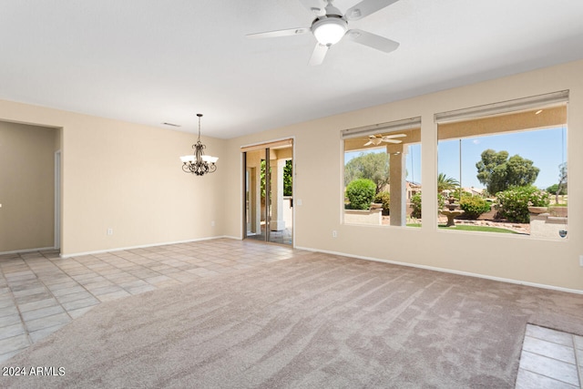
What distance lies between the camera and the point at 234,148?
7398 mm

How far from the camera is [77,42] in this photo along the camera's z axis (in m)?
2.77

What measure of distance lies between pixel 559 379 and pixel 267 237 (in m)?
5.60

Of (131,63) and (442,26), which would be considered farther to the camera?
(131,63)

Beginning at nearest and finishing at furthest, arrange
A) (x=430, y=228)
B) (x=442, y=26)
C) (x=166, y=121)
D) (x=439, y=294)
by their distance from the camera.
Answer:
1. (x=442, y=26)
2. (x=439, y=294)
3. (x=430, y=228)
4. (x=166, y=121)

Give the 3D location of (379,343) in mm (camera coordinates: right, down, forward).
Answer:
(657, 1116, 2088)

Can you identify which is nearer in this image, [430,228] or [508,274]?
[508,274]

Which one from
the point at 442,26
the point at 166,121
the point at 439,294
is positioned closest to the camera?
the point at 442,26

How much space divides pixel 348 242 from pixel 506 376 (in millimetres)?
3440

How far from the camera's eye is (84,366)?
5.89 ft

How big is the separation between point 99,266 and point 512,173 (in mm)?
6212

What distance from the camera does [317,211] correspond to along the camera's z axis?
5598 mm

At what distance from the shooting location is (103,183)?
5484mm

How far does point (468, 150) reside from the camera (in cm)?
409

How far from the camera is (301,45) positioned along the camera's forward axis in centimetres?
288

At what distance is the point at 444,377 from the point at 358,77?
329 cm

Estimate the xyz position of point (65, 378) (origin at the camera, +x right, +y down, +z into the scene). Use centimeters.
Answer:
(-136, 111, 168)

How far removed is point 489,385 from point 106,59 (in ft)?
14.5

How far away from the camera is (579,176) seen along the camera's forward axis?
3174 mm

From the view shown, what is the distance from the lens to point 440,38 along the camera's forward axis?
8.96ft

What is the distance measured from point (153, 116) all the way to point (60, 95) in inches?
55.7

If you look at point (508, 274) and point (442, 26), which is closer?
point (442, 26)

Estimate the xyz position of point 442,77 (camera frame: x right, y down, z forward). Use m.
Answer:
(1.97, -1.53, 3.66)
